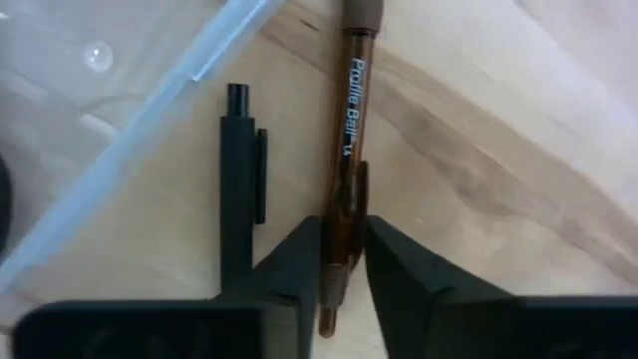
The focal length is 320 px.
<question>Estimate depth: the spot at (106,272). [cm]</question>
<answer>8.9 cm from the camera.</answer>
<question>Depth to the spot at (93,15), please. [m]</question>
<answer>0.074 m, roughly.</answer>
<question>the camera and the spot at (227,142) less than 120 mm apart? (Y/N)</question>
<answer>Y</answer>
